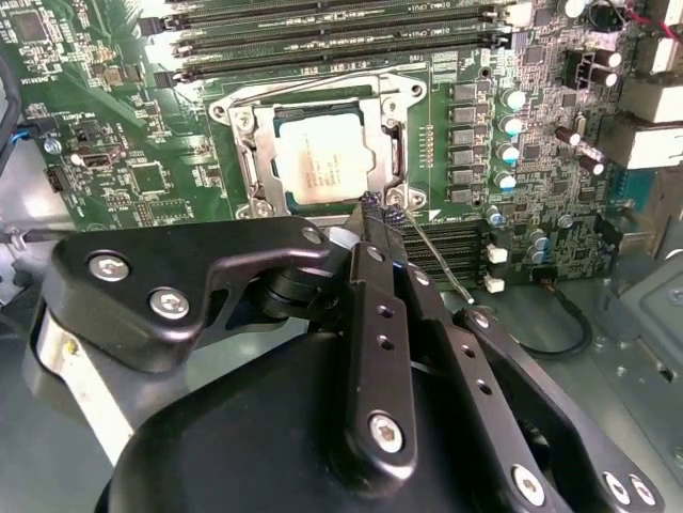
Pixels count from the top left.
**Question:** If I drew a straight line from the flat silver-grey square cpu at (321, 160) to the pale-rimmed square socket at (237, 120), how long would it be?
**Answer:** 0.044m

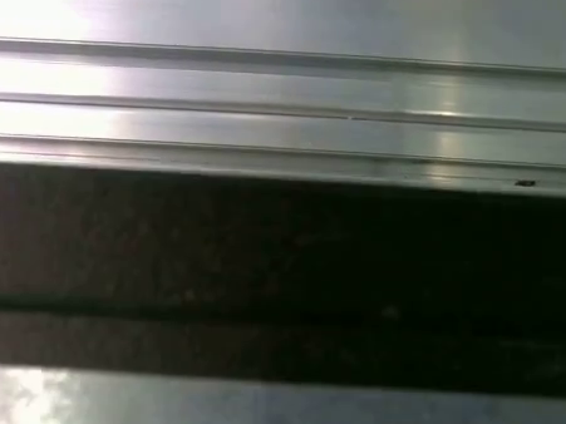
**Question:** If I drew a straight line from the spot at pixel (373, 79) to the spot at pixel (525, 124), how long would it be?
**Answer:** 0.067m

